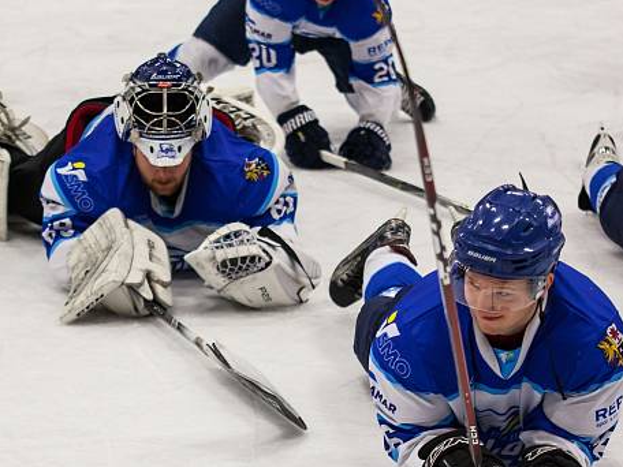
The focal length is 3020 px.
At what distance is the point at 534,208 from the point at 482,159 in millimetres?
5190

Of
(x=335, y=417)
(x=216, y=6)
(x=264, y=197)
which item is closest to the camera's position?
(x=335, y=417)

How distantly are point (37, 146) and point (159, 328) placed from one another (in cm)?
199

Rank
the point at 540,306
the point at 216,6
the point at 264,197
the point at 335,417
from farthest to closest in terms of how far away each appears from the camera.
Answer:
the point at 216,6 → the point at 264,197 → the point at 335,417 → the point at 540,306

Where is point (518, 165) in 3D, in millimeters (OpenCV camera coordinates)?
(723, -236, 10524)

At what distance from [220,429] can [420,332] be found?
102cm

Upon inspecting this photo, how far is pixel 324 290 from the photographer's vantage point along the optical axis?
825 centimetres

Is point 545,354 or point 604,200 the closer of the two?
point 545,354

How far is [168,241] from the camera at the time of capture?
815cm

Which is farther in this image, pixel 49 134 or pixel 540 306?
pixel 49 134

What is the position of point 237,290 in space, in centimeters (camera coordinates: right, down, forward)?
(-19, 15, 775)

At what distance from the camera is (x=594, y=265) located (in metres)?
8.73

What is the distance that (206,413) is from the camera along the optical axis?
6787 mm

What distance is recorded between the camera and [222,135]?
813 cm

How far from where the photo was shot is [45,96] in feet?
39.8

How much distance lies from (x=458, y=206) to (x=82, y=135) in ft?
5.54

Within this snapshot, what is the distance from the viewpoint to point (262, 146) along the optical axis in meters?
8.82

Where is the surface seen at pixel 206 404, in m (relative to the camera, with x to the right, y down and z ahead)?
(-0.24, 0.39, 6.87)

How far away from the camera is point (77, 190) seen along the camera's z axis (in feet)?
25.8

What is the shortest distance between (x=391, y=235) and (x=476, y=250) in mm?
2153

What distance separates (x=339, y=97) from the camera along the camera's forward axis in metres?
12.3

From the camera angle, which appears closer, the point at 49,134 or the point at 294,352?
the point at 294,352

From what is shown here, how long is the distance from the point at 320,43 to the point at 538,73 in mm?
2490
